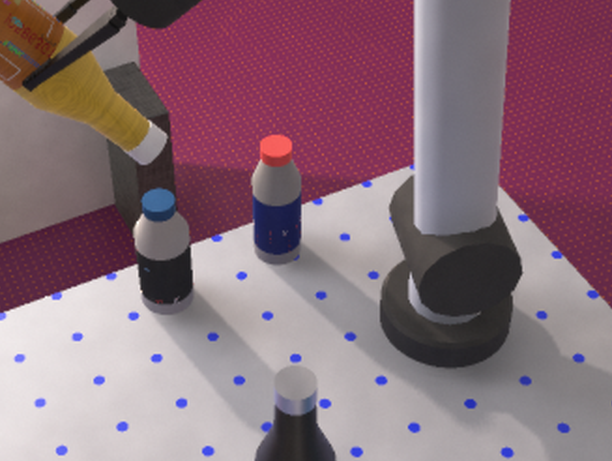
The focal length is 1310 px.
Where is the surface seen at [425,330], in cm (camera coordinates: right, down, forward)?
(10.7, 9.0, 119.2)

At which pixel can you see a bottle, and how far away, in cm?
(276,203), 123.3 cm

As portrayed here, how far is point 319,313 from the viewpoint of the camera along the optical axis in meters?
1.250

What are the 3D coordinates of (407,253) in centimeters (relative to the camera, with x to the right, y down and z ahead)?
(8.7, 2.0, 115.2)

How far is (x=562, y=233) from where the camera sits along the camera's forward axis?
2612 mm

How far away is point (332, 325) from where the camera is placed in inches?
48.85

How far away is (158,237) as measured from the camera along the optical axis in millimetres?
1179

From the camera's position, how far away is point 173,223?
3.873 ft

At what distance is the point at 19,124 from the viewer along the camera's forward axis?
2.402 meters

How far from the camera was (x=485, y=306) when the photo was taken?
1.164 m

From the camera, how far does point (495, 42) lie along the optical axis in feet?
3.202
